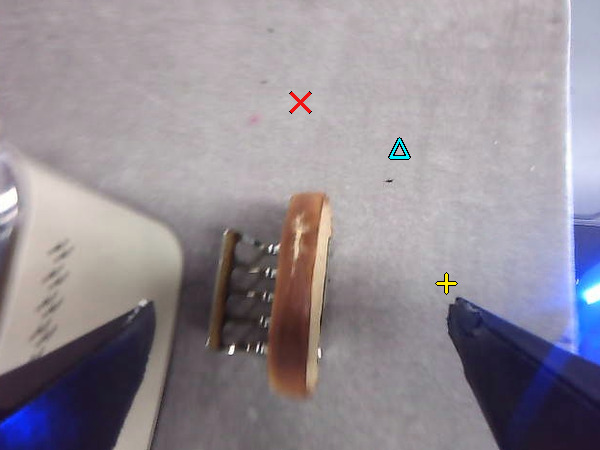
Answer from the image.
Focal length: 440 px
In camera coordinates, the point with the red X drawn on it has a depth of 38.4 centimetres.
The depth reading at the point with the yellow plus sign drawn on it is 31.8 centimetres.
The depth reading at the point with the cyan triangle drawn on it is 35.1 centimetres.
